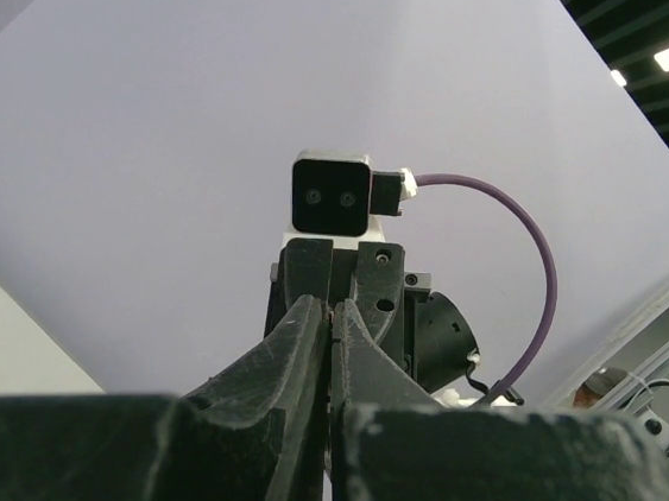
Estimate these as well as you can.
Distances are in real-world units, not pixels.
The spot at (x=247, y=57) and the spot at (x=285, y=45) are 0.060 m apart.
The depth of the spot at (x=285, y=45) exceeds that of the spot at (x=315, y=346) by 0.663 m.
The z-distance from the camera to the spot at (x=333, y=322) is 0.125 m.
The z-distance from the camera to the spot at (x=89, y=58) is 0.759 m.
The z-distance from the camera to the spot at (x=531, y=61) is 0.803 m.
